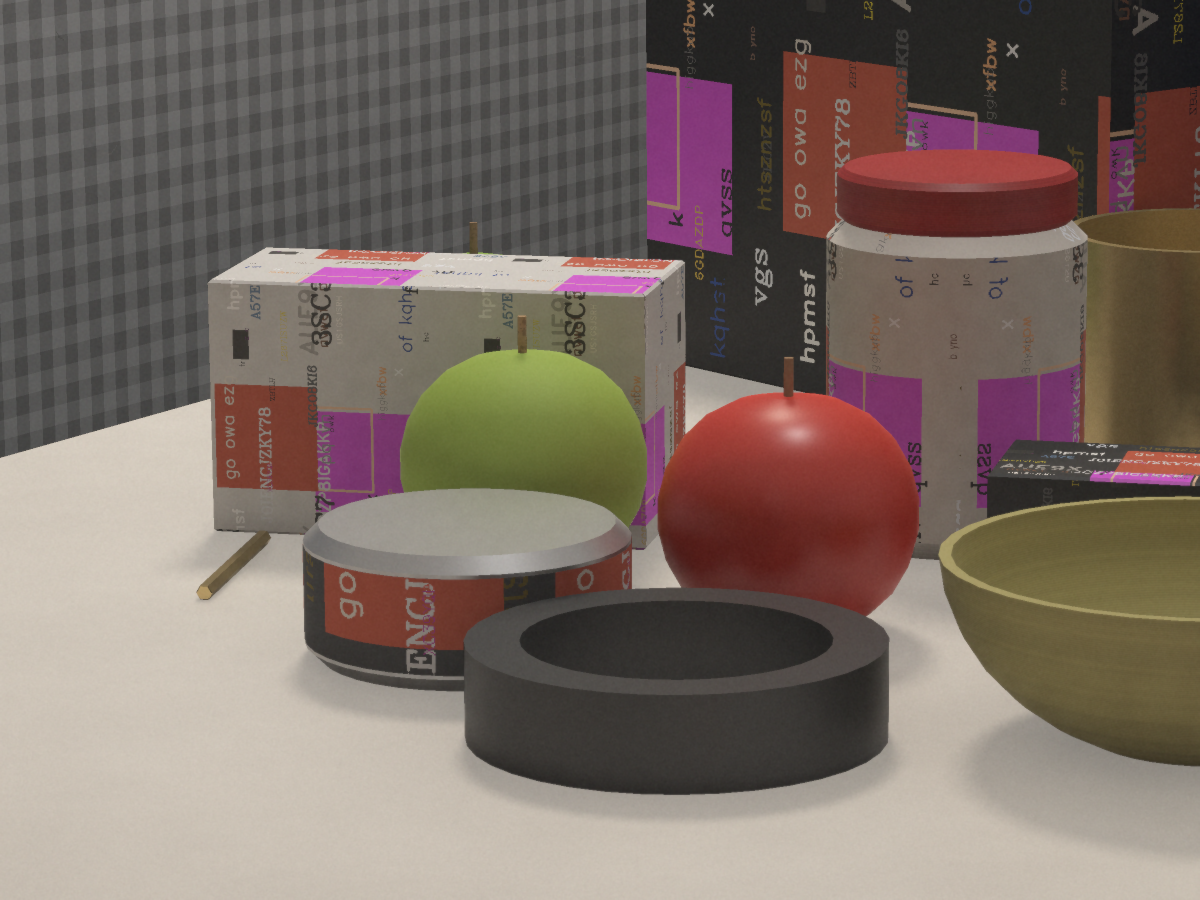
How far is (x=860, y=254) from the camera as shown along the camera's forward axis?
1.280 meters

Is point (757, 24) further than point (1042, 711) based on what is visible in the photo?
Yes

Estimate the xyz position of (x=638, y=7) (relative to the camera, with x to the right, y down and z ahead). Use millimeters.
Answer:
(17, -198, 2056)

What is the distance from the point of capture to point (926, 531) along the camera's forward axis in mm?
1284

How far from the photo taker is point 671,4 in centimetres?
154.6

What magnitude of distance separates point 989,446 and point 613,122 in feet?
2.597

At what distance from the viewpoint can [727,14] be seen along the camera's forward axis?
60.01 inches

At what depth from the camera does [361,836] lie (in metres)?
1.037

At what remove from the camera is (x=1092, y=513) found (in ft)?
3.806

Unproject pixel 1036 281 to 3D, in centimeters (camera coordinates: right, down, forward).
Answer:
(12.1, -4.7, 127.3)

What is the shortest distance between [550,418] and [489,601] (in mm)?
103

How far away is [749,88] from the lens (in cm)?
152.1

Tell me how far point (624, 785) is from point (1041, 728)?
0.115m

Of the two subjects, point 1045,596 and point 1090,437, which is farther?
point 1090,437

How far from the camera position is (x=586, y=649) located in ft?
3.755

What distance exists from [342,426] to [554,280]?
0.242 ft
